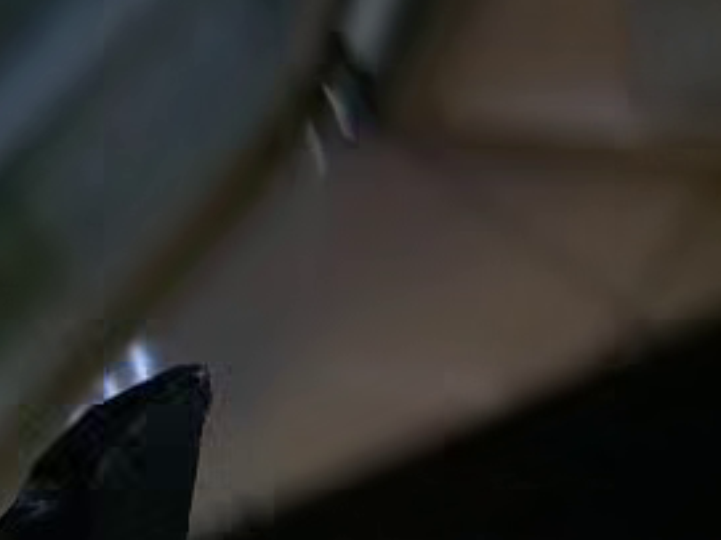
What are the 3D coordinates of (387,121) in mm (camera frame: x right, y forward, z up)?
(20, 741, 104)

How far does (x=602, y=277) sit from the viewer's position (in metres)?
0.75

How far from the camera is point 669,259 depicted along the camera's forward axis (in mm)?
760

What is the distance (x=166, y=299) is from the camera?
0.69 m

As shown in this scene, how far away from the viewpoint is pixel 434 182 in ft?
2.44

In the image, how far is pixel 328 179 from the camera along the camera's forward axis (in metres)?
0.73

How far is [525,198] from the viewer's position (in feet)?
2.48

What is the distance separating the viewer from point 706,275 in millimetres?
761

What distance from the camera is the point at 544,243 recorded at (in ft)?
2.46

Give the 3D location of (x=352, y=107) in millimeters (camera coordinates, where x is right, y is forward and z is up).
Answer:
(-4, 726, 111)

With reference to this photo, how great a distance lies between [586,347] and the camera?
0.74 m

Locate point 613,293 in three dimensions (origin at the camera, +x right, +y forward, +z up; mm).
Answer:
(182, 749, -17)
